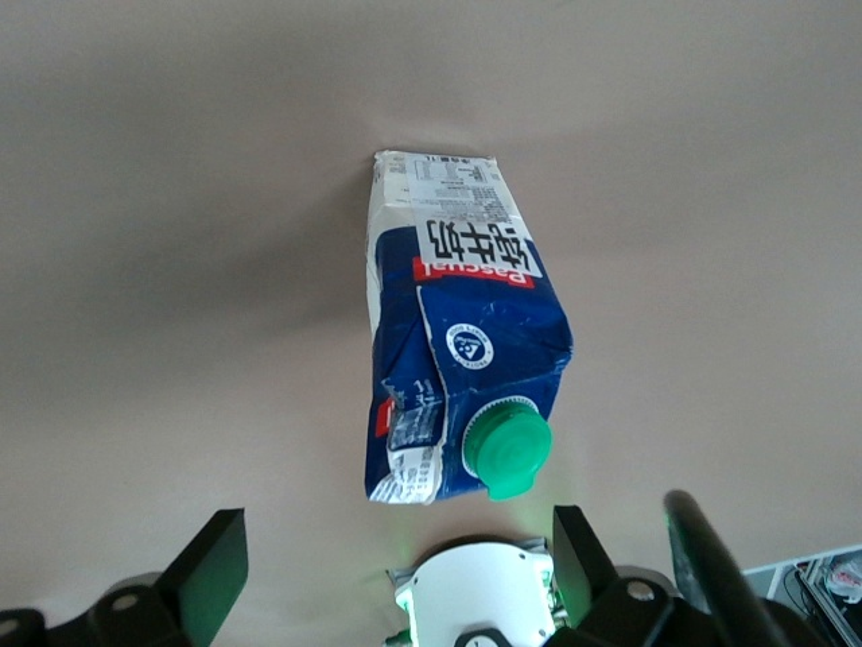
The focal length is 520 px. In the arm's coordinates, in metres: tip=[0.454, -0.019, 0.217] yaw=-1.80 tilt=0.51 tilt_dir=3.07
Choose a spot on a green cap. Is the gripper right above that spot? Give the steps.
Green cap: at (507, 441)
Where the gripper would land: (397, 467)
Offset right in the picture: about 0.038 m
Offset up in the picture: about 0.008 m
Picture right, in the arm's axes = (cos(yaw), sin(yaw)) = (cos(-1.80), sin(-1.80)) = (-0.227, -0.974)
Picture up, in the arm's axes = (-sin(yaw), cos(yaw)) = (0.974, -0.227)
Move = offset right * picture right + offset up * picture up = 0.038 * (-0.227, -0.974) + 0.008 * (0.974, -0.227) = (-0.001, -0.039) m
Goal = tip + move = (0.454, -0.019) + (-0.001, -0.039) = (0.453, -0.058) m
Distance to move = sqrt((-0.001)^2 + (-0.039)^2) = 0.039 m
Lined up (within 0.02 m)? 0.039 >= 0.02, so no
